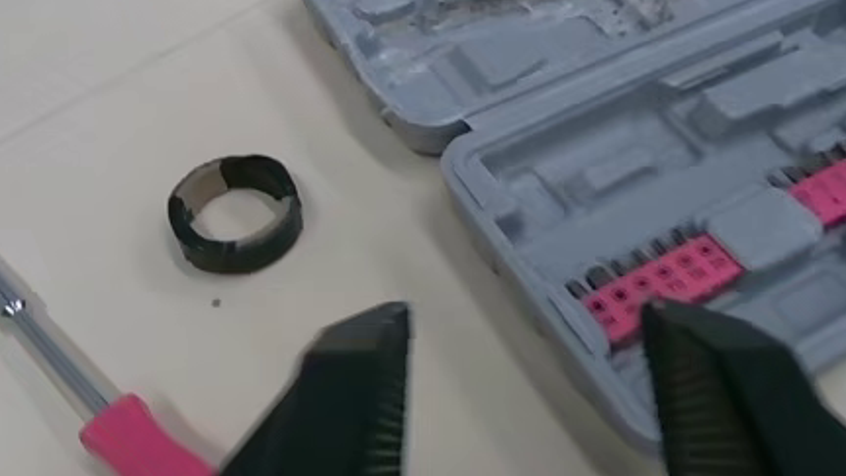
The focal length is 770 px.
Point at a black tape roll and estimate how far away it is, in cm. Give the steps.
Location: (259, 173)
Endpoints: (179, 241), (295, 187)
Span in the image = √((295 − 179)² + (241 − 187)²) = 128 px
Actual span ≈ 4.2 cm
Depth = focal length × actual span / span in the image = 770 × 4.2 / 128 = 25.3 cm
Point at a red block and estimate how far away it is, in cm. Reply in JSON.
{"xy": [694, 271], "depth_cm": 22.9}
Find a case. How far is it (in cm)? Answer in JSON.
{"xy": [619, 40], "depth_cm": 30.6}
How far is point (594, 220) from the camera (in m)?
0.258
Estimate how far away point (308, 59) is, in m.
0.330
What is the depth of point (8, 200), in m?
0.290
